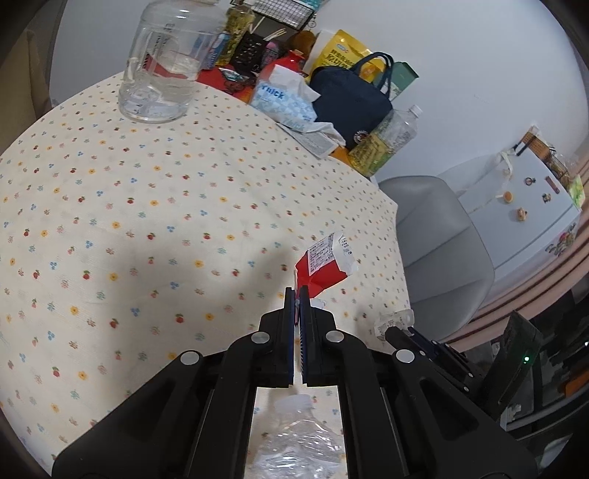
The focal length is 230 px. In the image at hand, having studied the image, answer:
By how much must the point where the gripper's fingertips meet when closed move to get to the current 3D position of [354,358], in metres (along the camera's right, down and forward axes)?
(0.020, 0.005, -0.066)

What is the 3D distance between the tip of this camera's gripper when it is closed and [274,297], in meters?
0.094

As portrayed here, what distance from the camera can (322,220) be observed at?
333mm

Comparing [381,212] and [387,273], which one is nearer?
[387,273]

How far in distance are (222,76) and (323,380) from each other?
24.73 inches

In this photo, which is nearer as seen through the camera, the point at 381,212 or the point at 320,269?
the point at 320,269

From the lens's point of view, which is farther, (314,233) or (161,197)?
(314,233)

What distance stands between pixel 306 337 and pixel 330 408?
0.168 meters

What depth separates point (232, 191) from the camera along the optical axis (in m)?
0.260

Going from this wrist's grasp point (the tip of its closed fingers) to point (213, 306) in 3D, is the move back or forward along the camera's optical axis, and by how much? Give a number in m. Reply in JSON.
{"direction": "forward", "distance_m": 0.048}

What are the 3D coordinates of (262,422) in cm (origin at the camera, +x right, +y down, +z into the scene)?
(-2.7, 15.6, 14.0)

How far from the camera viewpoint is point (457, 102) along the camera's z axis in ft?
2.222

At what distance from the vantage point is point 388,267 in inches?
14.93

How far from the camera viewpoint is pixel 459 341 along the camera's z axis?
1.058 m

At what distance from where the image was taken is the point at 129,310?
0.439 feet

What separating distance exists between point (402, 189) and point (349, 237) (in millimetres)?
350

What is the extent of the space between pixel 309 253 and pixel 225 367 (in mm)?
113

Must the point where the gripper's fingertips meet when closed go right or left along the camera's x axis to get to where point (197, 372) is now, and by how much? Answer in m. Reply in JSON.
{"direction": "left", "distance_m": 0.030}

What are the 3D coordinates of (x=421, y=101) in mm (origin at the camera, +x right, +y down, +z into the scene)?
(538, -568, 724)

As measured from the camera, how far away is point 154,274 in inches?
6.36

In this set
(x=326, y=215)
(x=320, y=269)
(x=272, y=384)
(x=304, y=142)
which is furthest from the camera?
(x=304, y=142)

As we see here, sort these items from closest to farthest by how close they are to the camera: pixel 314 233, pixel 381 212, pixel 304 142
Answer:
pixel 314 233 < pixel 304 142 < pixel 381 212

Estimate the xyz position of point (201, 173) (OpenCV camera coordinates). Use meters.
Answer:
(-0.112, -0.075, 0.249)

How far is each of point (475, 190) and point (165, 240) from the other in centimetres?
133.5

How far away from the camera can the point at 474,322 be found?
101.9 centimetres

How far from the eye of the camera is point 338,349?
71 millimetres

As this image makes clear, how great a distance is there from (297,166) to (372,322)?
10.88 inches
